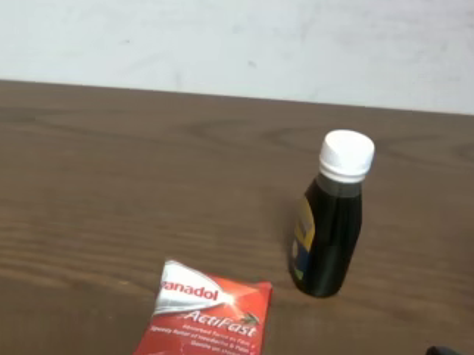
**Do you know how wide the bottle near column 329, row 221 is?
(A) 0.038 metres
(B) 0.018 metres
(C) 0.008 metres**
(A) 0.038 metres

**Tell me the distance from the camera to the bottle near column 329, row 221.
(A) 0.628 metres
(B) 0.290 metres**
(B) 0.290 metres

